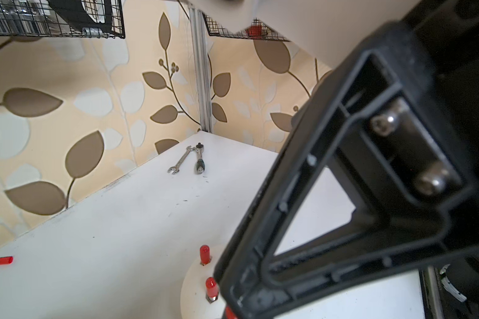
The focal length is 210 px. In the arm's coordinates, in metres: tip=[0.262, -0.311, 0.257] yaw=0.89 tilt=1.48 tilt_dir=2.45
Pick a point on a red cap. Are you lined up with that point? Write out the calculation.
Red cap: at (204, 250)
Spot straight below the gripper: (248, 292)
Error right in the picture ≈ -0.049 m
Error up in the picture ≈ 0.108 m
Picture right, in the arm's axes = (cos(yaw), sin(yaw)) = (cos(0.89), sin(0.89)) = (0.629, 0.777)
Picture up, in the arm's axes = (-sin(yaw), cos(yaw)) = (-0.777, 0.629)
Move = error right × picture right + error up × picture up = -0.049 × (0.629, 0.777) + 0.108 × (-0.777, 0.629) = (-0.115, 0.030) m
Goal = tip + move = (0.262, -0.311) + (-0.115, 0.030) = (0.147, -0.281) m
Length of the move = √((-0.115)² + 0.030²) = 0.119 m
Lined up (within 0.02 m)? 0.119 ≥ 0.02, so no
